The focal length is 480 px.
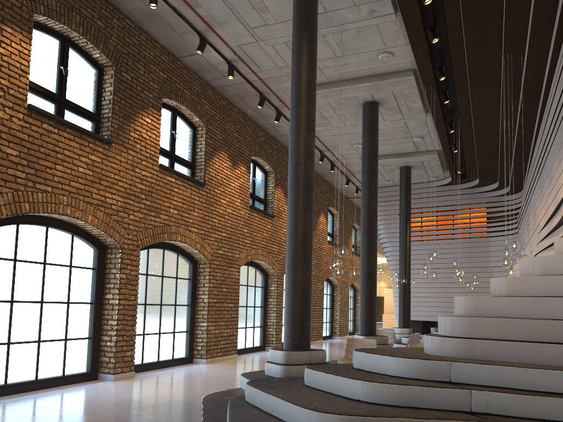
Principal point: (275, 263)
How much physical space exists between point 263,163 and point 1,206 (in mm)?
8383

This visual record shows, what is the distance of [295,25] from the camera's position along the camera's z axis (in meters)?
7.00

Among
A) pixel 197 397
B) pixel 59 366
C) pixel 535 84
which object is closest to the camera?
pixel 197 397

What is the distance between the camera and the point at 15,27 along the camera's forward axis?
6.29 m

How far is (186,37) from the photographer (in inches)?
349

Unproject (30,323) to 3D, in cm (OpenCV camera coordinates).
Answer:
(-349, 85, 690)

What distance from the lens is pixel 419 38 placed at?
833cm

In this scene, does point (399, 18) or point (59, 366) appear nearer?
point (59, 366)

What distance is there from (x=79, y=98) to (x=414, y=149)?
10.1 metres

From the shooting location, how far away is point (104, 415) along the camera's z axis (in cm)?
551

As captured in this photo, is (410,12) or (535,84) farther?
(535,84)

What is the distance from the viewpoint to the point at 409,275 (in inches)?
616

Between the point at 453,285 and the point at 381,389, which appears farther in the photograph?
the point at 453,285

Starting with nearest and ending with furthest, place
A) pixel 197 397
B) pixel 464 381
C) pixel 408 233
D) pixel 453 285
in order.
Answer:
pixel 464 381
pixel 197 397
pixel 408 233
pixel 453 285

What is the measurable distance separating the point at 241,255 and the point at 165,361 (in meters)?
3.47

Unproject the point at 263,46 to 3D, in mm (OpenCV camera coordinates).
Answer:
(-230, -4069, 9107)

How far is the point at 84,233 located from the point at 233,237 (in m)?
4.44

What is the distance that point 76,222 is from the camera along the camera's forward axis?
7.40m

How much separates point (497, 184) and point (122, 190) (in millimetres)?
13290

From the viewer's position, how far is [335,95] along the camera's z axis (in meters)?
10.8

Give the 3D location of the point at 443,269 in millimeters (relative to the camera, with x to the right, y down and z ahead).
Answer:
(6245, 227, 18009)

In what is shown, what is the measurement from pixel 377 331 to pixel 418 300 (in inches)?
252

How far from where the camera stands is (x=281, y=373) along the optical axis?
20.8 feet
